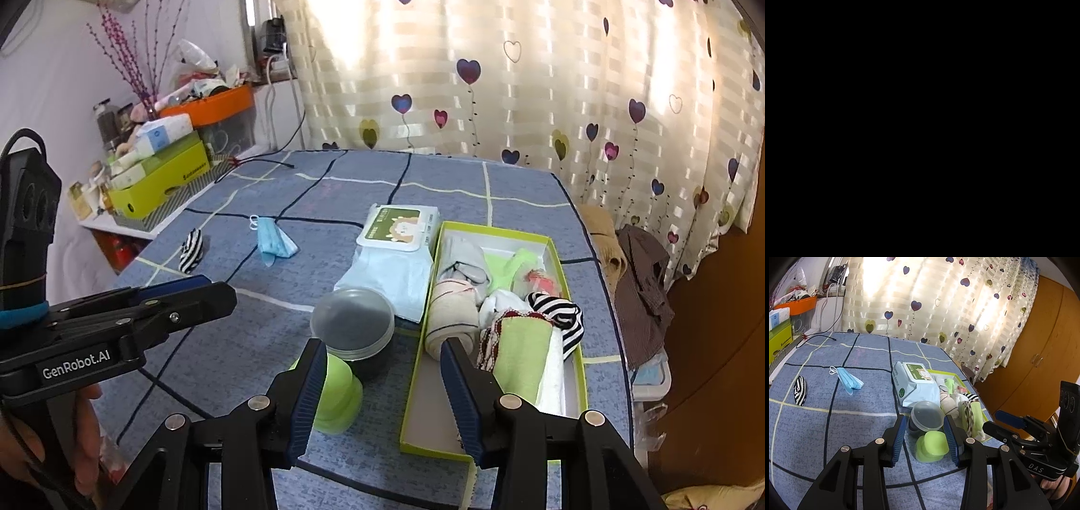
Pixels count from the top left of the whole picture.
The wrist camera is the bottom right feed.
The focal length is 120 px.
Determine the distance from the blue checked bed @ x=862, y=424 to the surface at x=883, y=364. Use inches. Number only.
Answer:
9.2
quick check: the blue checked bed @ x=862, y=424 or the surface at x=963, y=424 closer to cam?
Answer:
blue checked bed @ x=862, y=424
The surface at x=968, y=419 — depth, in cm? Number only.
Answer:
27.8
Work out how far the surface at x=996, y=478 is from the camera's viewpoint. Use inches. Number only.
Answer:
1.9
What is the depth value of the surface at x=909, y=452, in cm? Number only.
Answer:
21.4
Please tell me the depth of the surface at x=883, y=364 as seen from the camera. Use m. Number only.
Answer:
0.391
